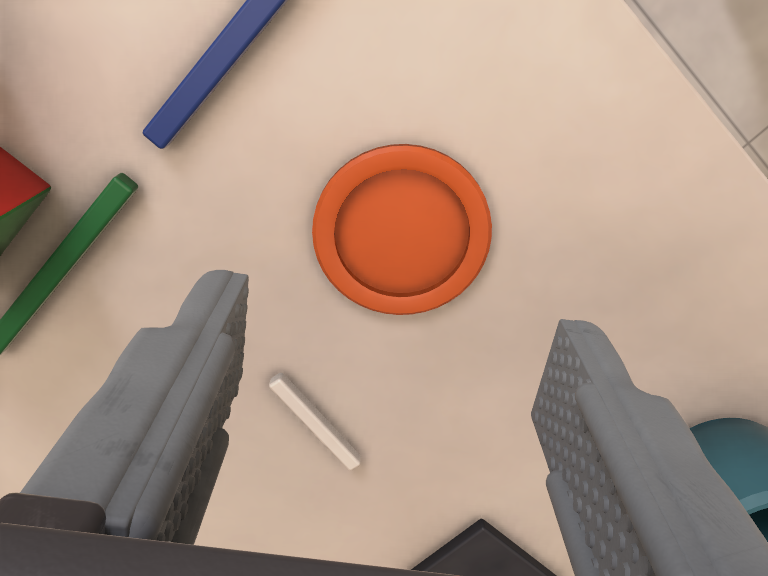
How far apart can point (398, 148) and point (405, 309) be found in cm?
8.5

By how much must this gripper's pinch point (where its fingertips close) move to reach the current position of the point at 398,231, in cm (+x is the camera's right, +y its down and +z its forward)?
(0.4, -4.3, 17.2)

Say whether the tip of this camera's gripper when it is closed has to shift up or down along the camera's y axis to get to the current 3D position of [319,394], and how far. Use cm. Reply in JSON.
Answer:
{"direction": "down", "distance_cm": 4.7}

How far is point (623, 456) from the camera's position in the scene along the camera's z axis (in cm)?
10.5

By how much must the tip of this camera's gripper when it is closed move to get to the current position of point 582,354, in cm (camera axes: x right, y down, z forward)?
(3.8, 0.0, -1.9)

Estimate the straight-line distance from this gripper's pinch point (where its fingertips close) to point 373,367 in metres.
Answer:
0.209

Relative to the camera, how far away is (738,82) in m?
1.109

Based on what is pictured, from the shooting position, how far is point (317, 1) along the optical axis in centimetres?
27.9

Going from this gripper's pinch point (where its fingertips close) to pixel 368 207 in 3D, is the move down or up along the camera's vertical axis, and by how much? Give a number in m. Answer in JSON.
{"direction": "up", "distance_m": 0.054}

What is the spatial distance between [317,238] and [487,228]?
0.278 feet

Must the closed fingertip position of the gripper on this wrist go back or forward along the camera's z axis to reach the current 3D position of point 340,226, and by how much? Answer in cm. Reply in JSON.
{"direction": "forward", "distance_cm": 17.1}

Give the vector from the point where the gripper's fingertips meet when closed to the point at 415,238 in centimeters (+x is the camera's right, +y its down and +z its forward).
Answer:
(1.3, -3.9, 17.3)

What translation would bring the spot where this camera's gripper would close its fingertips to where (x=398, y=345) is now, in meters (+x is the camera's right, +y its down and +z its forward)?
(0.005, 0.017, 0.200)

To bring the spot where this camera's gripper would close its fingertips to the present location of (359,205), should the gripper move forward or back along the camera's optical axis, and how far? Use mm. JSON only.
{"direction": "forward", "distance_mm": 166}

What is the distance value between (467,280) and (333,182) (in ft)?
0.278

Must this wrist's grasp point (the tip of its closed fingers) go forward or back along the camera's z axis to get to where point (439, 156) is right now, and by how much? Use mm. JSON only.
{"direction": "forward", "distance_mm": 150}

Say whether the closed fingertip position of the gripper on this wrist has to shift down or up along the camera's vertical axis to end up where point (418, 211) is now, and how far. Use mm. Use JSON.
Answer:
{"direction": "up", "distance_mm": 52}

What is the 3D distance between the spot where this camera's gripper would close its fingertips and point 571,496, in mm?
51

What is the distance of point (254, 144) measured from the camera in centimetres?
30.6

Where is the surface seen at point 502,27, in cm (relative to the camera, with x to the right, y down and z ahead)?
(5.2, -11.5, 28.4)
